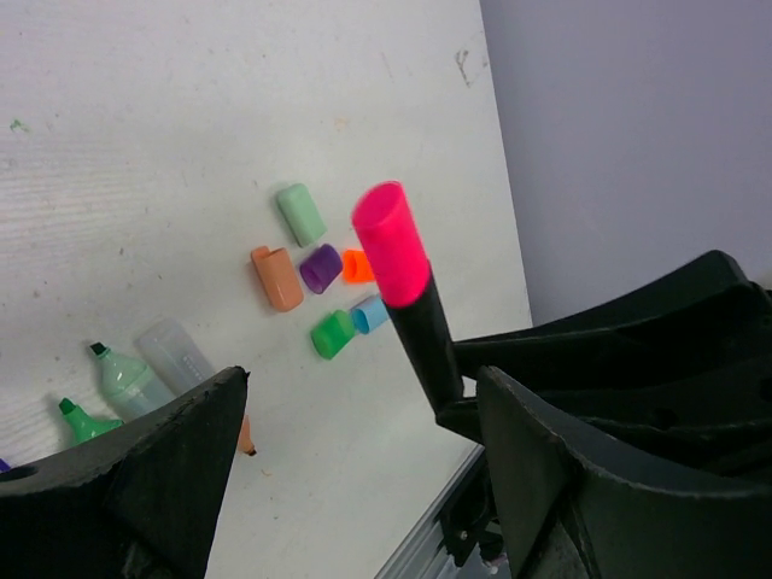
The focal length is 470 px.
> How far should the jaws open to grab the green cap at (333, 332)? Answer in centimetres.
2.4
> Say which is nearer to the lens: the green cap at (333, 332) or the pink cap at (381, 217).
pink cap
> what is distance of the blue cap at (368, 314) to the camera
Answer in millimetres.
382
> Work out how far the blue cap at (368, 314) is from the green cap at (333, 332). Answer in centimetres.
4.1
